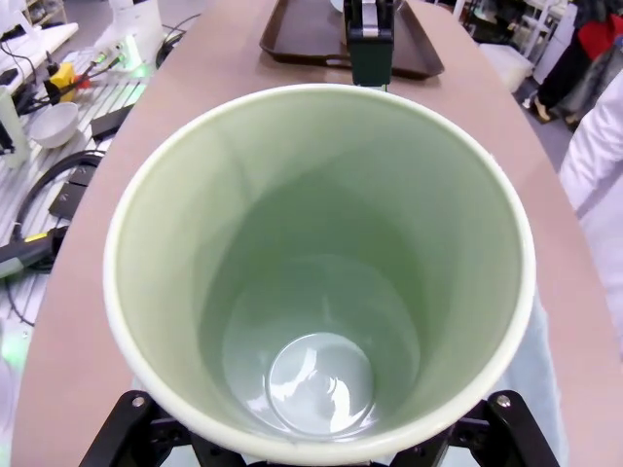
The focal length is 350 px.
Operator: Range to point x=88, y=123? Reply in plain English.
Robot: It's roughly 23.5 inches from the lens.
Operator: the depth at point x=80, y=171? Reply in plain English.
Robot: It's roughly 19.9 inches from the lens.
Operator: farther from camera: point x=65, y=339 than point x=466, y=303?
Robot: Yes
